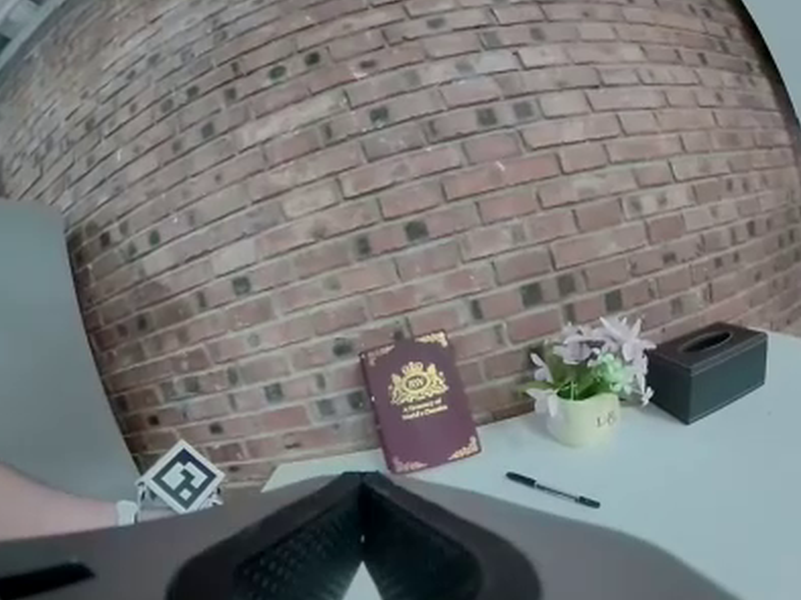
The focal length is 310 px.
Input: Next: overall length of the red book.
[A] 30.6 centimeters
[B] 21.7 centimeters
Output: [B] 21.7 centimeters
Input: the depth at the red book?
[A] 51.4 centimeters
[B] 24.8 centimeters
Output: [A] 51.4 centimeters
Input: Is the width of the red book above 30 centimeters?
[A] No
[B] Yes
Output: [A] No
